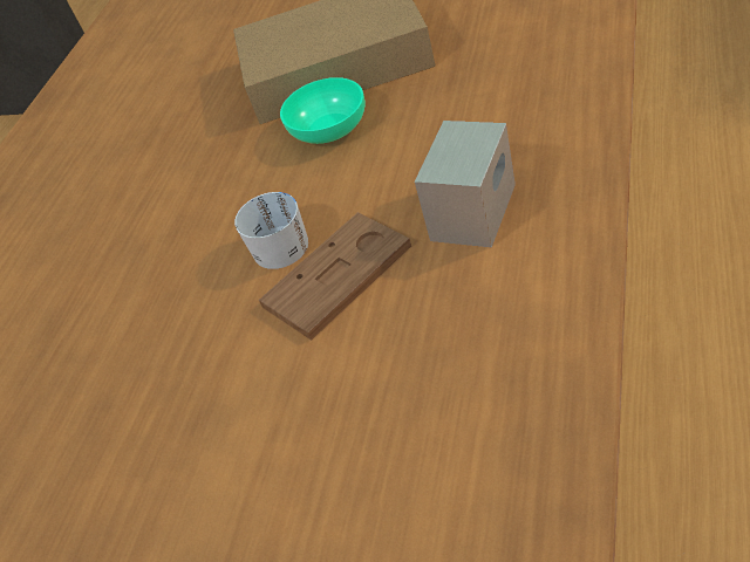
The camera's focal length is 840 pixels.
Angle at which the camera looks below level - 46 deg
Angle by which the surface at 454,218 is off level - 90 deg
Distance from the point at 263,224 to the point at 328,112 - 17.6 centimetres
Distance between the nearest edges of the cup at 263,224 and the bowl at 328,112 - 9.8 centimetres
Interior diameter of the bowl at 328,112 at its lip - 8.3 centimetres
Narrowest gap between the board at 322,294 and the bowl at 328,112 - 10.8 centimetres
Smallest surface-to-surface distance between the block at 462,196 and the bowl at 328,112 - 12.7 centimetres
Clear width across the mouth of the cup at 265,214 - 5.5 centimetres
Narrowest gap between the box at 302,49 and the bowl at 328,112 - 0.4 centimetres
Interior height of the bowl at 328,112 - 3.0 centimetres
